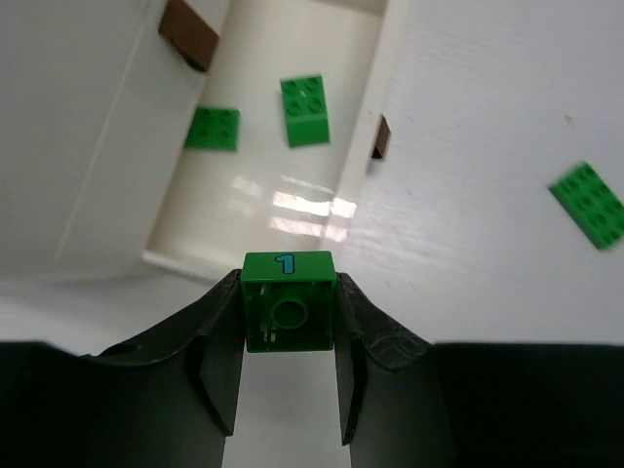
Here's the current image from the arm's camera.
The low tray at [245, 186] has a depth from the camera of 12 inches.
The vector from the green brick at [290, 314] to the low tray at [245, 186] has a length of 7 inches.
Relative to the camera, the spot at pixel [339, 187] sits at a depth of 9 inches.
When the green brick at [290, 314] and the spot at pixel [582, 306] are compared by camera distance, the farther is the spot at pixel [582, 306].
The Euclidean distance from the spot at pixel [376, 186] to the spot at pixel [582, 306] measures 7 inches.
